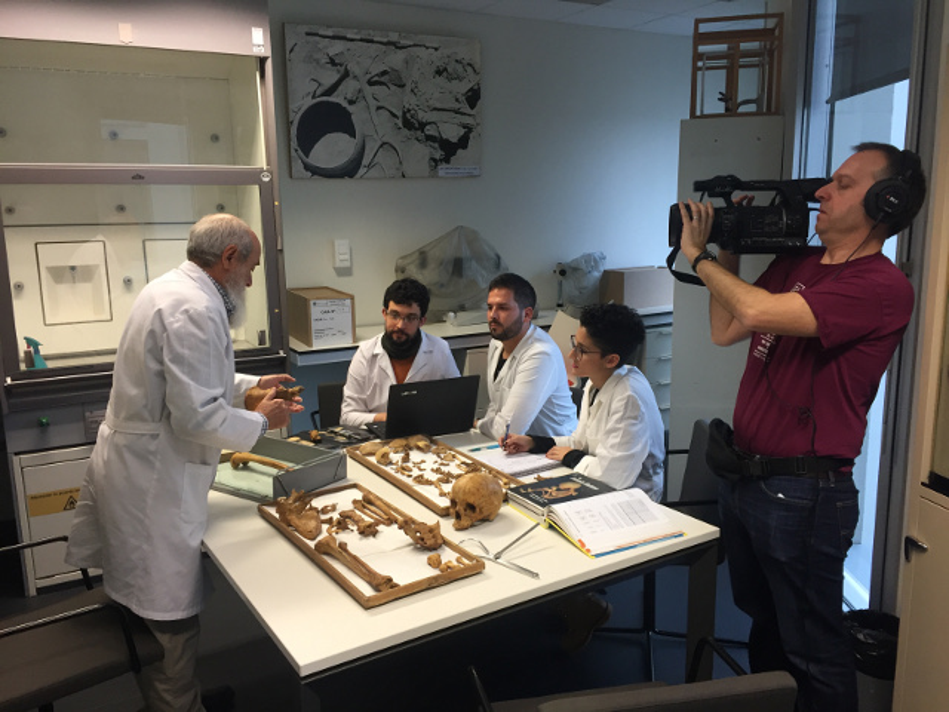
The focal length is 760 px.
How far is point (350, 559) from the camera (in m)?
1.566
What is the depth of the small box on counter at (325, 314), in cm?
349.8
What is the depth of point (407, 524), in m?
1.663
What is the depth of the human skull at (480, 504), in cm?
178.9
